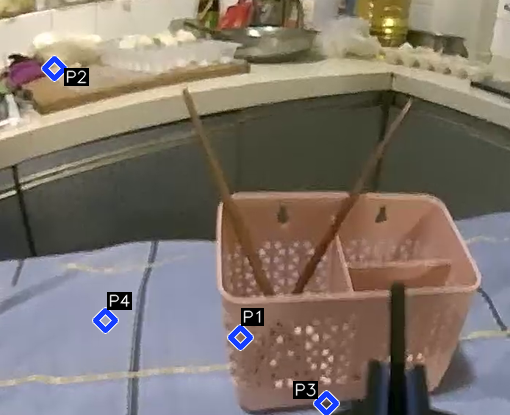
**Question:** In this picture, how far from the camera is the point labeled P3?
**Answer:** 29.3cm.

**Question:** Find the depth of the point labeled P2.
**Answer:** 88.9cm.

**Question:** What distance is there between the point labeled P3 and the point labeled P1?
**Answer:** 9.1cm.

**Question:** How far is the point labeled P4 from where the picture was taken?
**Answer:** 37.4cm.

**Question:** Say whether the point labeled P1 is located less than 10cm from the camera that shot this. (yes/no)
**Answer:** No.

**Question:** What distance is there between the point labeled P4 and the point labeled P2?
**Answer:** 72.2cm.

